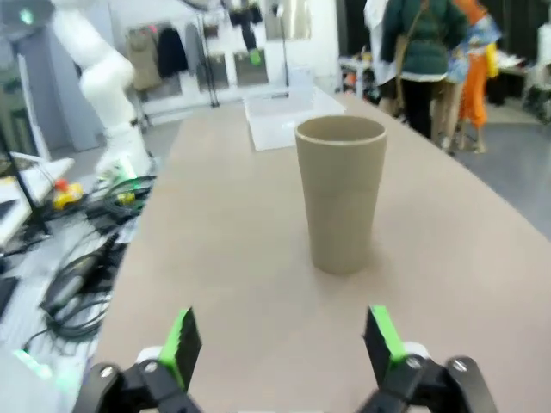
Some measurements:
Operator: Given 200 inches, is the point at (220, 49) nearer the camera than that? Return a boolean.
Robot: true
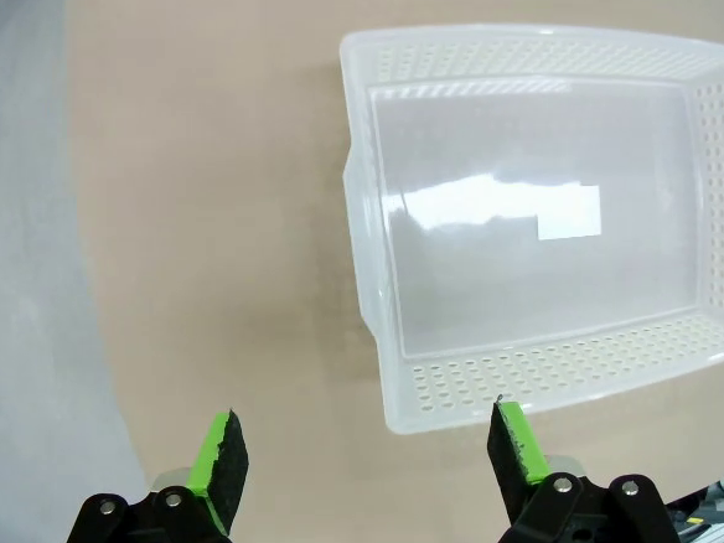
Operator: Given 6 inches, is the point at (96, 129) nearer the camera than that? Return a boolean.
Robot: false
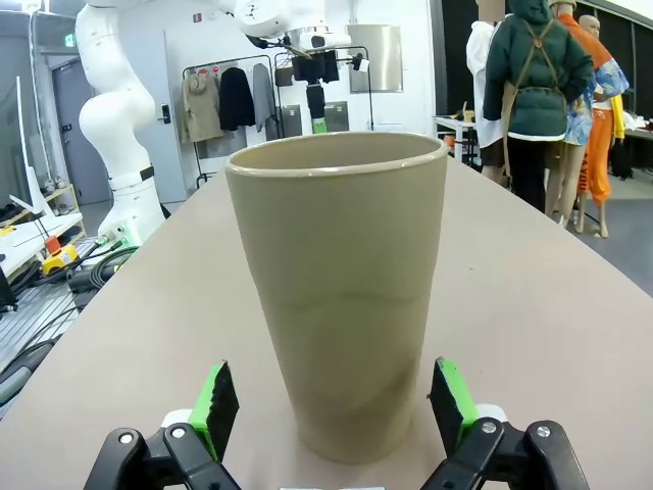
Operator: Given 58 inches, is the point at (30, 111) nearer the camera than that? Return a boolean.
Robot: false
